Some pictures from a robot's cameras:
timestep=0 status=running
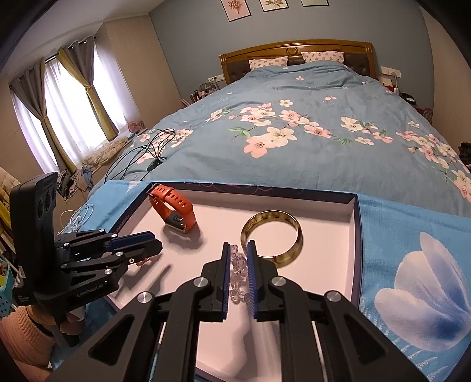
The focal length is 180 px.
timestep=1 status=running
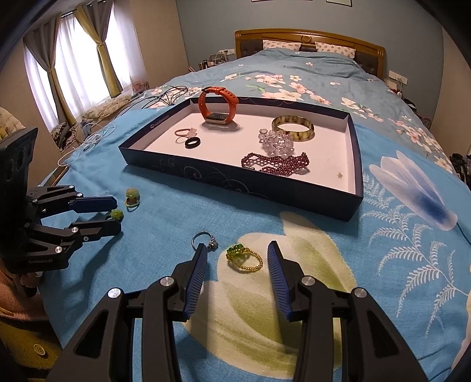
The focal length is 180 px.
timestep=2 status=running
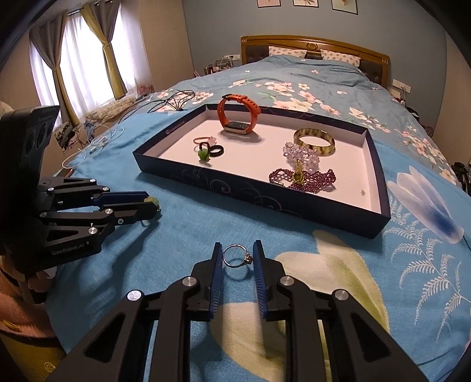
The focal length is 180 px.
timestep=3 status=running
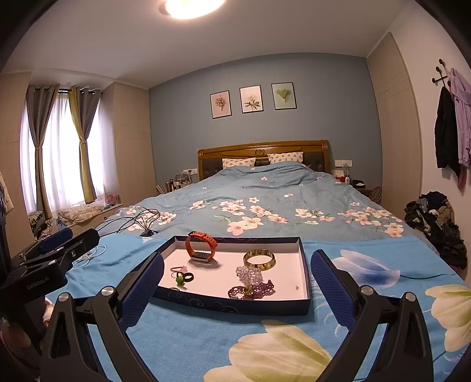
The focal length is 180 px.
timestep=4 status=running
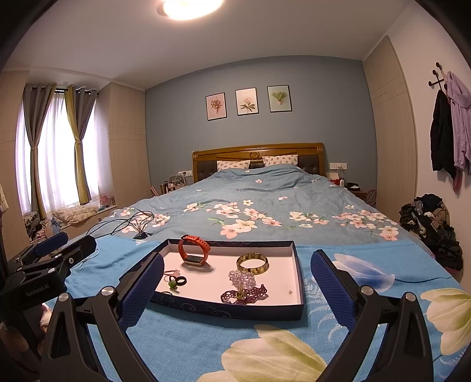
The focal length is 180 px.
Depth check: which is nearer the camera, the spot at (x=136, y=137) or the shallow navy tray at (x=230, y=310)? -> The shallow navy tray at (x=230, y=310).
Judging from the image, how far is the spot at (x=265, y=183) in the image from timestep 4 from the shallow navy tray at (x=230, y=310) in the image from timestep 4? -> Approx. 1641 mm.
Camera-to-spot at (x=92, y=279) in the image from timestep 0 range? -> Approx. 94 mm.
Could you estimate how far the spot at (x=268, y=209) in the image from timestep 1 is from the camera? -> Approx. 154 mm.
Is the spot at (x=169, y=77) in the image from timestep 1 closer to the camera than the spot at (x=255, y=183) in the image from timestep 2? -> No.
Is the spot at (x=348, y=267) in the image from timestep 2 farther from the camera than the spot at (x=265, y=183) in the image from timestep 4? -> No.
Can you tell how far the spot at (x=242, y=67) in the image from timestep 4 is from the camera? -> Approx. 2076 mm.
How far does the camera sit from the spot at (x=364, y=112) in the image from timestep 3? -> Approx. 1769 mm.
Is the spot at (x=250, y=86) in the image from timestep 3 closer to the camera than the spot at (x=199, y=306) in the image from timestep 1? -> No.
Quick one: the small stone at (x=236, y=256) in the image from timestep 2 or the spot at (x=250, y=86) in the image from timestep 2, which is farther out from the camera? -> The spot at (x=250, y=86) in the image from timestep 2.
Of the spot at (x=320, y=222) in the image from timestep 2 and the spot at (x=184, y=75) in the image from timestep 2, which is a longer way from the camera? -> The spot at (x=184, y=75) in the image from timestep 2.
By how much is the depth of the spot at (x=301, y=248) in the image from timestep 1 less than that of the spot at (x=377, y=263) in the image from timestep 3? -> 127 mm.
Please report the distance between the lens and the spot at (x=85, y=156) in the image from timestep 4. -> Approx. 1886 mm.
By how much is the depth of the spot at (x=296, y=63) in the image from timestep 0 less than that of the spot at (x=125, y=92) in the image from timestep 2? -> 419 mm.
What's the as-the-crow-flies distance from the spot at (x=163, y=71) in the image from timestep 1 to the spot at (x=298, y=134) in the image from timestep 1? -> Approx. 2735 mm.
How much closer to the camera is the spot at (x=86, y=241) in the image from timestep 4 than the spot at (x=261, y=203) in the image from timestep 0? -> 80 mm.
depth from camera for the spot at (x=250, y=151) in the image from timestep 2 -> Approx. 231 mm.
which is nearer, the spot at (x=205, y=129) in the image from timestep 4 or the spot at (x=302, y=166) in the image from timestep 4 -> The spot at (x=302, y=166) in the image from timestep 4.
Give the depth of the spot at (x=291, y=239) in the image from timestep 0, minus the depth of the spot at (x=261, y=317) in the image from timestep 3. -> -34 mm.
